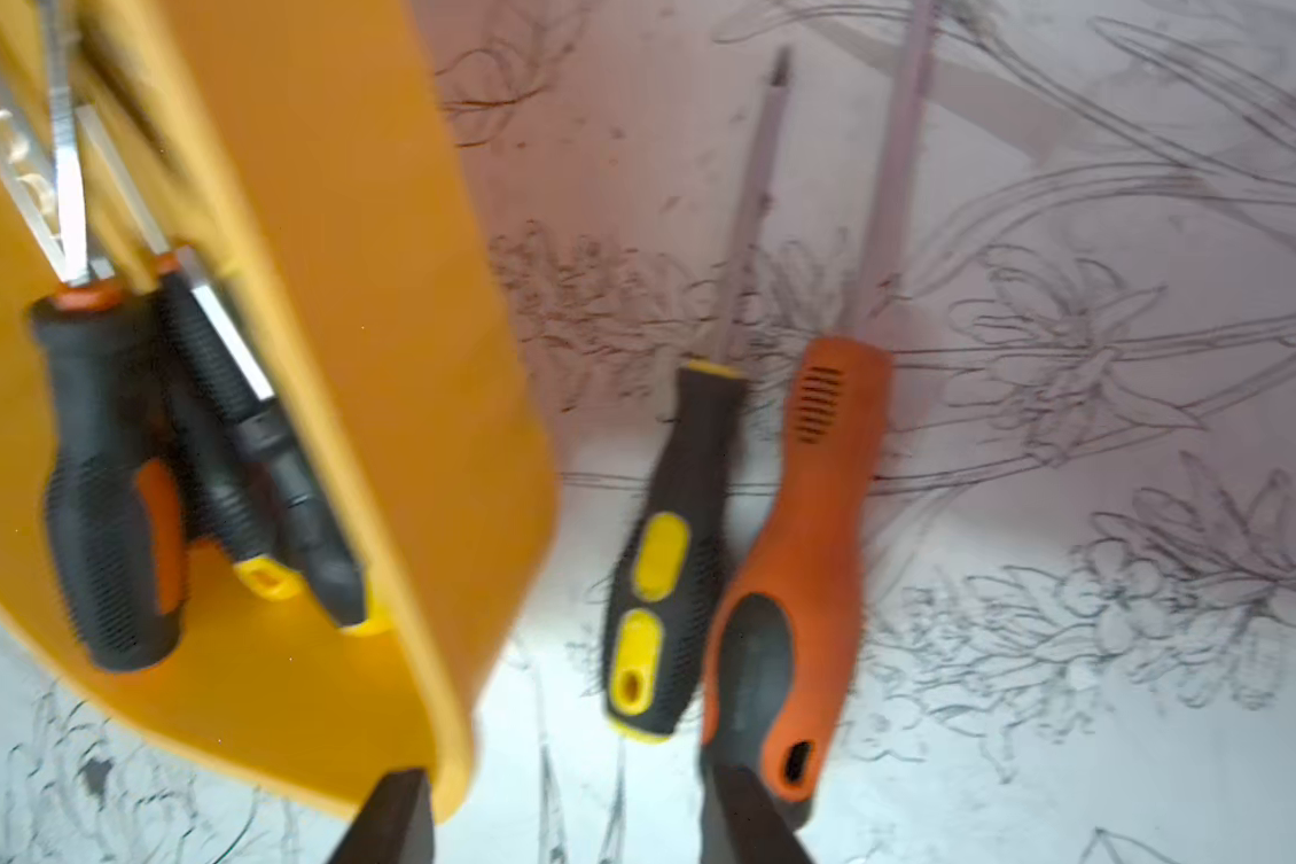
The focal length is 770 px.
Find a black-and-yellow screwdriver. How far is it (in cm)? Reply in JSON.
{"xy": [670, 558], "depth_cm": 17.7}
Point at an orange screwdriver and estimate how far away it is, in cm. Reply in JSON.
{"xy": [807, 523], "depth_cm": 16.6}
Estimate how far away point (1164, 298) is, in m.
0.162
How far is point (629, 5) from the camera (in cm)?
20.7
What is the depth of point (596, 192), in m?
0.209
